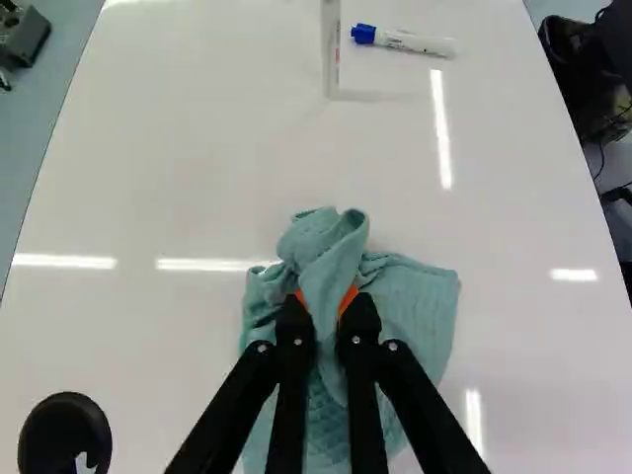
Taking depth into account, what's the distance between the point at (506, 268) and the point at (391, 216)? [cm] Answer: 11.6
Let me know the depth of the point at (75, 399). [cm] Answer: 19.2
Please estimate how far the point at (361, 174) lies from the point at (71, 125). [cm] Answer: 34.0
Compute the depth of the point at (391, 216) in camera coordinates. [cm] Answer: 23.2
